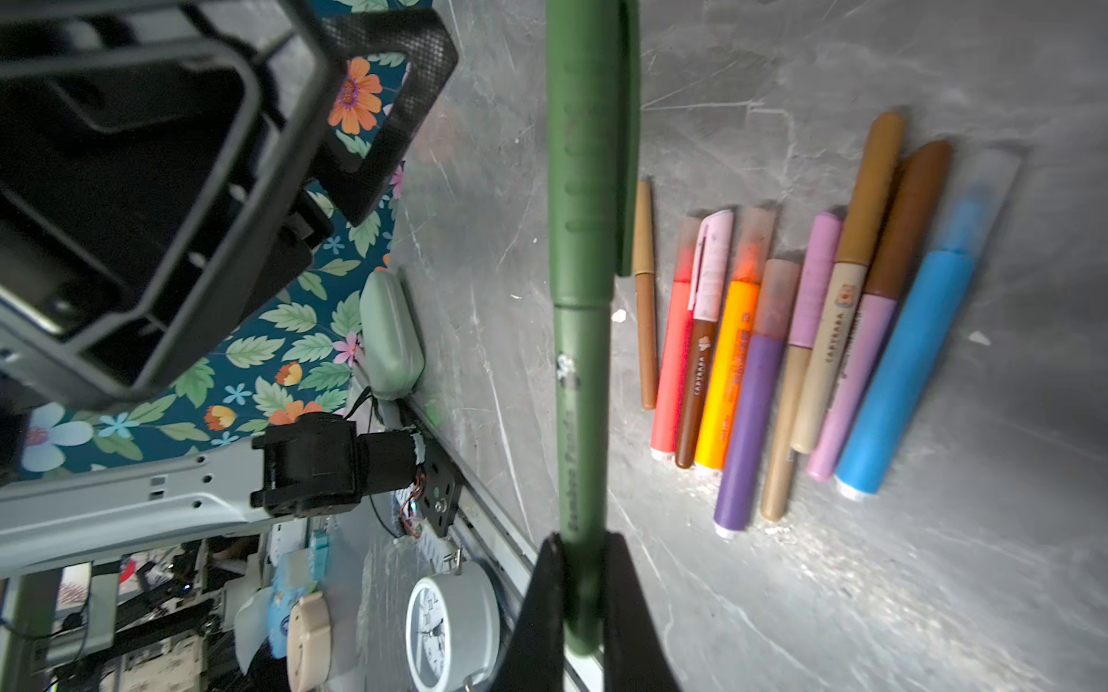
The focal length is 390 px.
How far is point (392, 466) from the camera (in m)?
0.427
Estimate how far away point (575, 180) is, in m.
0.068
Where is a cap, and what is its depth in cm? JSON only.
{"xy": [584, 179], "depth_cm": 6.8}
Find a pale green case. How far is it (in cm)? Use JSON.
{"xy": [390, 335], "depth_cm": 48.7}
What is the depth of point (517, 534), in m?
0.334
